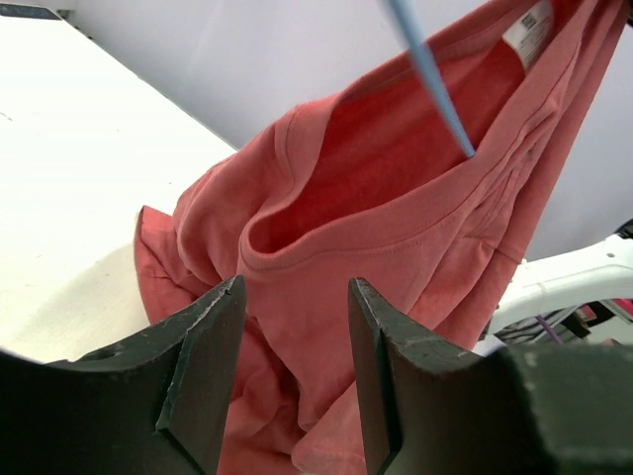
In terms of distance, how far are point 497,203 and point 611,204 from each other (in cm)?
55.9

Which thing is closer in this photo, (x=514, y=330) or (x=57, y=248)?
(x=57, y=248)

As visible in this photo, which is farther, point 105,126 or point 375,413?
point 105,126

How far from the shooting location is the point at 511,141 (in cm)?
18.9

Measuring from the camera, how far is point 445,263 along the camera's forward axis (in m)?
0.216

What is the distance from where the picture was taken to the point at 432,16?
57.5cm

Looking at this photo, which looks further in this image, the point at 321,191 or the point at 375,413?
the point at 321,191

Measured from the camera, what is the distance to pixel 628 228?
1.567 ft

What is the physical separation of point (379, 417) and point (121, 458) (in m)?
0.049

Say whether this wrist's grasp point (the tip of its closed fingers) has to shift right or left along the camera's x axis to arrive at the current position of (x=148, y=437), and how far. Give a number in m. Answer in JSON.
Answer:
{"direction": "left", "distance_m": 0.023}

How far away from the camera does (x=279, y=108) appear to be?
0.707 m

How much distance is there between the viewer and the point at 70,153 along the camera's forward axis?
453mm

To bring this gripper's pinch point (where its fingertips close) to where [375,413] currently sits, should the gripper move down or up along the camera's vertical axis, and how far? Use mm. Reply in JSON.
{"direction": "down", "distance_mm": 22}

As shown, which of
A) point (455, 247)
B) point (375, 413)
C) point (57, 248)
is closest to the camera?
point (375, 413)

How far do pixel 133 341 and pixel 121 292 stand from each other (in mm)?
315

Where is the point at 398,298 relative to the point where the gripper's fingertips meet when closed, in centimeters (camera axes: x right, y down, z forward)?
(5.5, 1.5, 6.9)

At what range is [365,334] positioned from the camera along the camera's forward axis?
0.102 meters

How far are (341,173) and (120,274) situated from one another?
0.267 metres

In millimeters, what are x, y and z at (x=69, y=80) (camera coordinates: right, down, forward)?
(-342, -230, 549)

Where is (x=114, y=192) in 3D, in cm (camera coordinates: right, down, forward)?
(-22.7, -5.7, 44.9)

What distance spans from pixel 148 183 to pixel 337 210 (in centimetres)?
35.0

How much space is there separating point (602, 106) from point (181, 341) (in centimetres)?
69.5

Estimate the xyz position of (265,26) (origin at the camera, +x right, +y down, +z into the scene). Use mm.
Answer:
(-74, -364, 652)

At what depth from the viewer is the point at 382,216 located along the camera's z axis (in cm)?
20.8

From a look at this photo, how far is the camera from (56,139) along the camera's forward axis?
456 millimetres

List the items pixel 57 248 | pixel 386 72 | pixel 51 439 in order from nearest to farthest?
pixel 51 439
pixel 386 72
pixel 57 248

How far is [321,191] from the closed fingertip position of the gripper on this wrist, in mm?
91
